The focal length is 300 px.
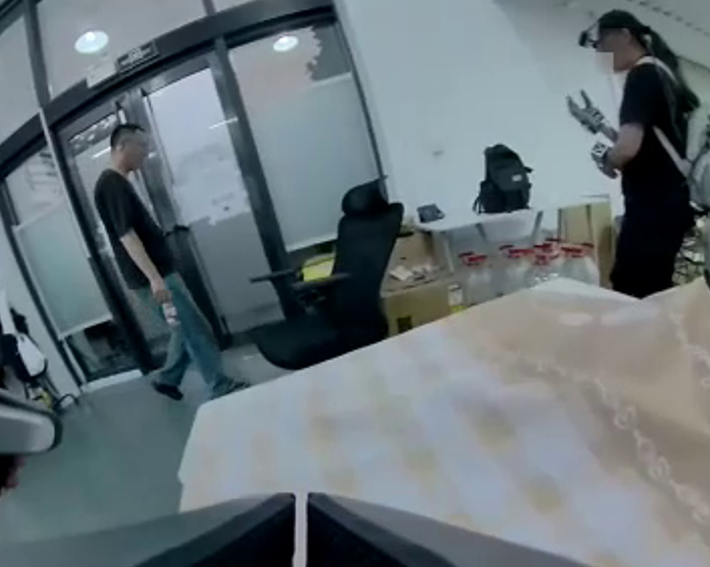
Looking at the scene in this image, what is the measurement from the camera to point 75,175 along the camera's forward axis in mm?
2008

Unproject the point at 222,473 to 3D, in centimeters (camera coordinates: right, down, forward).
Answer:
(-12.9, 18.6, 24.4)

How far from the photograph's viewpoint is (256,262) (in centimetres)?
245.5

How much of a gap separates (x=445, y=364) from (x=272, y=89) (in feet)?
8.40

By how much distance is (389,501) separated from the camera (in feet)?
0.63

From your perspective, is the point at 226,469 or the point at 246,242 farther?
the point at 246,242

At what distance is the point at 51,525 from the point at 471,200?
3434 millimetres

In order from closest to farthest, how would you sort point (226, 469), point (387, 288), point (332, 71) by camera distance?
1. point (226, 469)
2. point (387, 288)
3. point (332, 71)

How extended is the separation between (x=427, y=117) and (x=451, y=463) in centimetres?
237.8

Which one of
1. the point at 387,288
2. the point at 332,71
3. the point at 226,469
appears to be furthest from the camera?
the point at 332,71

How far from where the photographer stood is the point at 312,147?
92.32 inches

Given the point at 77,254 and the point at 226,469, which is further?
the point at 77,254

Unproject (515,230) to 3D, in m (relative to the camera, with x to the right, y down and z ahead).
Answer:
(1.086, -0.383, 2.023)

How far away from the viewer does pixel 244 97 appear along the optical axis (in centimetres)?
217.6

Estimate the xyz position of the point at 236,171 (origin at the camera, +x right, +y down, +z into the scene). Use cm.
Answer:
(-89.7, -90.2, 226.6)

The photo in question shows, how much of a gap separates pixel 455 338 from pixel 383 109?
2.12m

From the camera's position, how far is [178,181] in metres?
2.21

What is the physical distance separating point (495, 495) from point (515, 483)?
19 millimetres

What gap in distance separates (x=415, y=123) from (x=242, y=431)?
232.1 cm

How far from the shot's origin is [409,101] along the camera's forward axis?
82.49 inches

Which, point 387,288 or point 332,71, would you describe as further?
point 332,71

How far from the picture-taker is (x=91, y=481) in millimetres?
1133

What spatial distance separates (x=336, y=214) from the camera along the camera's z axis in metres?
2.50
